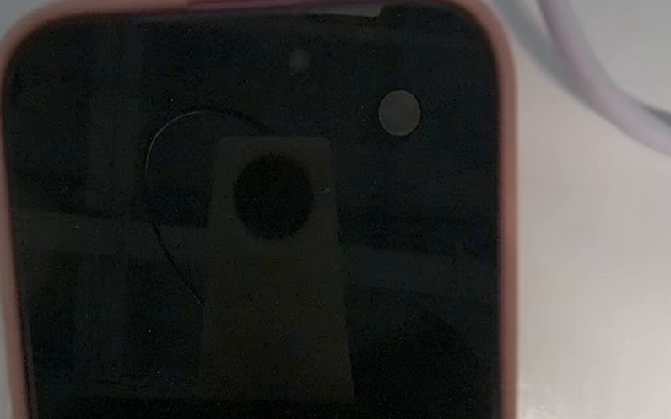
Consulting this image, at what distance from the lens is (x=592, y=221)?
0.100m

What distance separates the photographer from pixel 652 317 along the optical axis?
10.3 cm

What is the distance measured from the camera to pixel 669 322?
10.3 centimetres

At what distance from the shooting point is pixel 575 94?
0.096 metres

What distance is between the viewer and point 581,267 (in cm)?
10.0

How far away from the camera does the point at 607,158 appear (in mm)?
98

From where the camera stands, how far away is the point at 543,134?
3.80 inches

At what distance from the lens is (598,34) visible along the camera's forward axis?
0.095 meters

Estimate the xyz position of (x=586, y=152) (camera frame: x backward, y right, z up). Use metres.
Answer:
(-0.098, 0.040, 0.008)

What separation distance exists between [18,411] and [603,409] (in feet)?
0.314

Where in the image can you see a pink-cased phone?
(251, 279)

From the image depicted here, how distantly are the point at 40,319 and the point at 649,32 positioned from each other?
0.099 metres

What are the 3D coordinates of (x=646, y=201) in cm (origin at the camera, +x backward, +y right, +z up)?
(-10.0, 5.1, 0.1)
